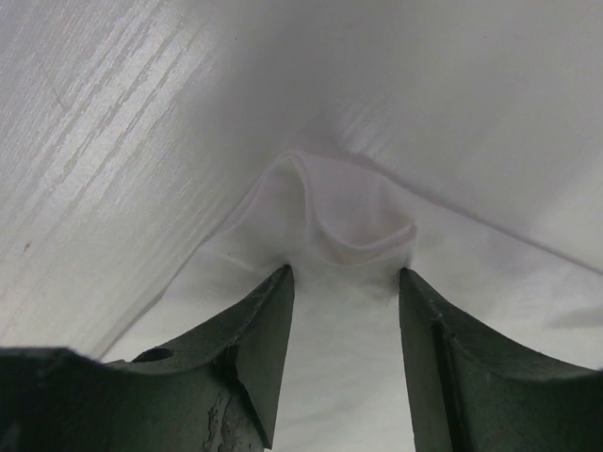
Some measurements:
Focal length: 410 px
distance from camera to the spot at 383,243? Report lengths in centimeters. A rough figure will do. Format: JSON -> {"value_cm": 15}
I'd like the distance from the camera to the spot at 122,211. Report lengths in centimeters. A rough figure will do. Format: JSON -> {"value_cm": 13}
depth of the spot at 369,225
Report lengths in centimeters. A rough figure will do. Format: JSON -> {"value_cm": 15}
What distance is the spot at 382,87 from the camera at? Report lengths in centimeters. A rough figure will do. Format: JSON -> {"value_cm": 13}
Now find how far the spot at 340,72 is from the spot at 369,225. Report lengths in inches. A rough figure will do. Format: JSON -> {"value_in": 2}
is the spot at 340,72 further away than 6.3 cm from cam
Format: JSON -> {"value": true}
